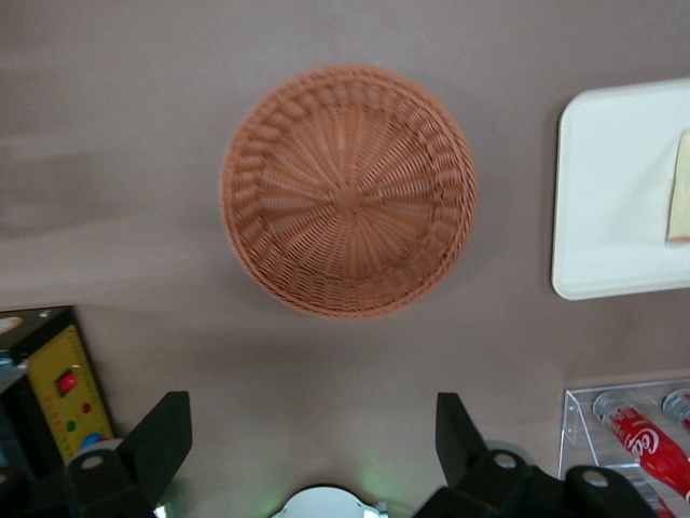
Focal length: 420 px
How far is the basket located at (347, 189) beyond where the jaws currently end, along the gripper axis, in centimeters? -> About 37.0 centimeters along the axis.
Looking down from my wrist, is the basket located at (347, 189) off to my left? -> No.
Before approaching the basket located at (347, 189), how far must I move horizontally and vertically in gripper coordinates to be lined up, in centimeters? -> Shift 1.4 centimeters to the right and 8.5 centimeters up.
